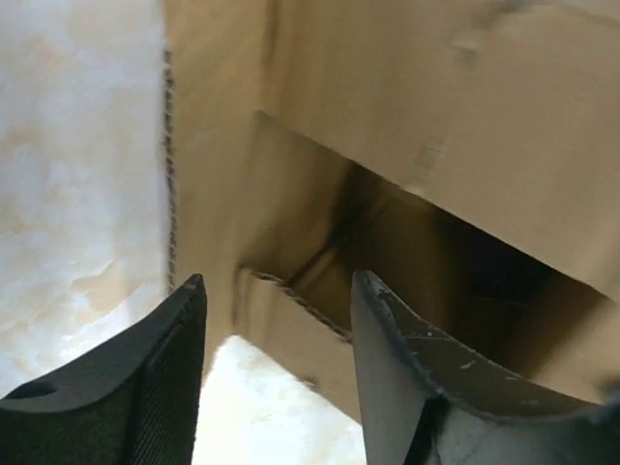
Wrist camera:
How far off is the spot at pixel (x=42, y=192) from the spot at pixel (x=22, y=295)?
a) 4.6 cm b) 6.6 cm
b
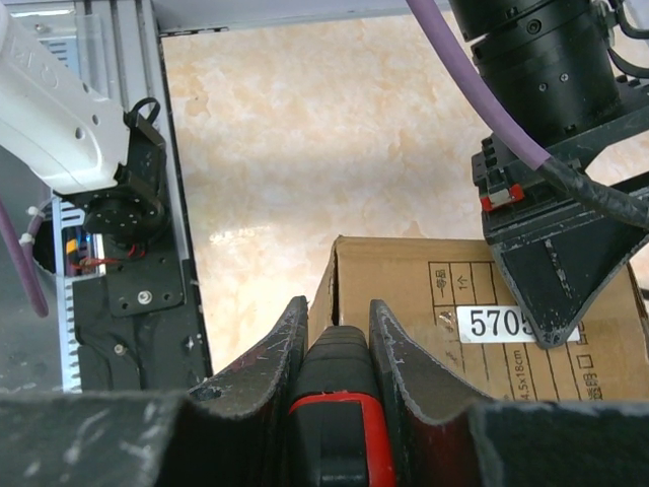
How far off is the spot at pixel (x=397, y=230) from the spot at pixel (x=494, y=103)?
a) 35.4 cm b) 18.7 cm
a
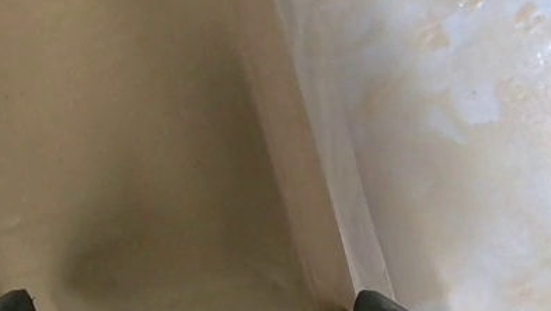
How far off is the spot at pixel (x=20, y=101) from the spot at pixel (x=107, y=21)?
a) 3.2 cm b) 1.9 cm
a
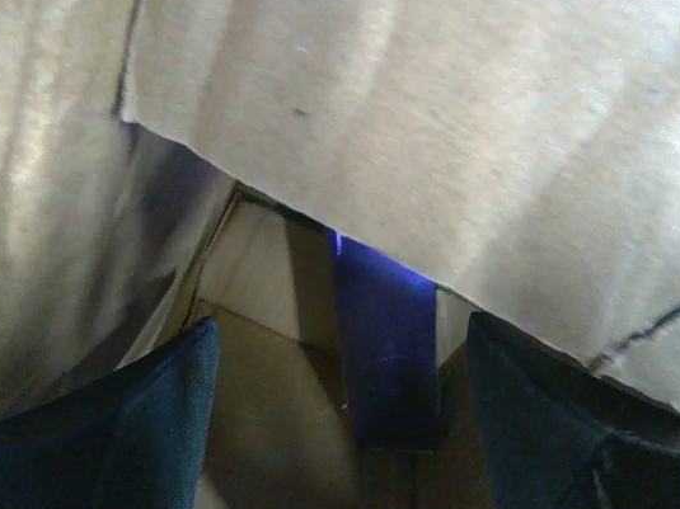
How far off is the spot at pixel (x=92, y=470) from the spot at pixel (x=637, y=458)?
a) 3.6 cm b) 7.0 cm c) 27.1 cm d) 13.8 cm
b
